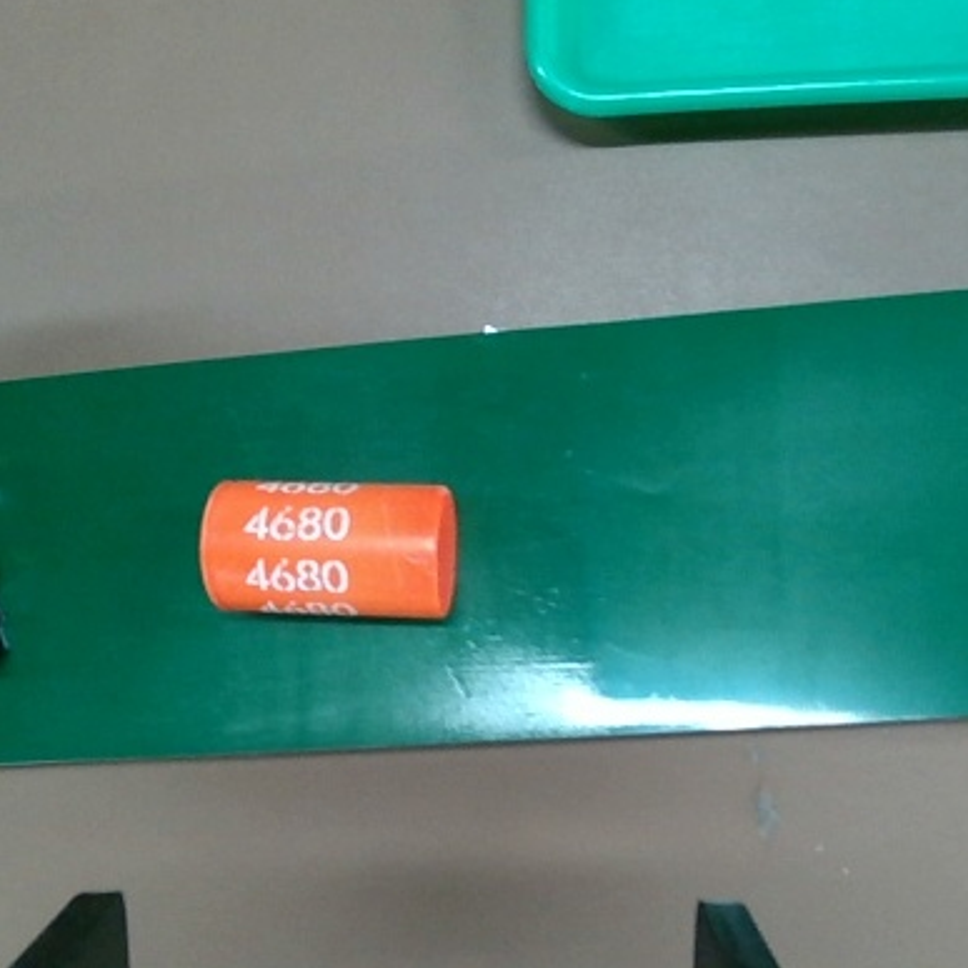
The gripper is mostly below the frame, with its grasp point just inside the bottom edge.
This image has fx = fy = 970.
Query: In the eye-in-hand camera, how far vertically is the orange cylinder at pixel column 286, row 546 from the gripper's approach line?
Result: Up: 5.0 cm.
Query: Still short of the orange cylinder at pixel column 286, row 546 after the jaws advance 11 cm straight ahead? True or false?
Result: True.
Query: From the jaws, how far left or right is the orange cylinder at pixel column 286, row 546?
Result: Left: 5.4 cm.
